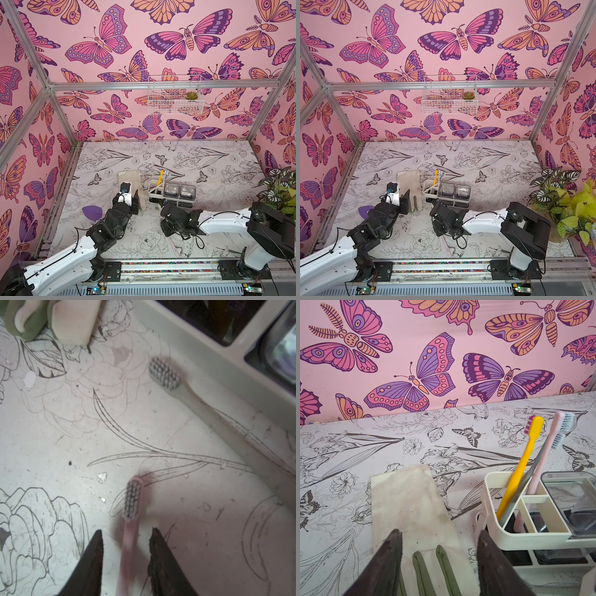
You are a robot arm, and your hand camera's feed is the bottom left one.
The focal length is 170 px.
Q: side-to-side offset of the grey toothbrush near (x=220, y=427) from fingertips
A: 5.1 centimetres to the right.
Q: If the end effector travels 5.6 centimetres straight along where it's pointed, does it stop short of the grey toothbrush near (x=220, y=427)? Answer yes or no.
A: No.
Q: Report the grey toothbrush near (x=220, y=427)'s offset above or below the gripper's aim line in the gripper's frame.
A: 5.5 centimetres up.
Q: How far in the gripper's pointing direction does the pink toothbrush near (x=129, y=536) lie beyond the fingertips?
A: 0.5 centimetres.
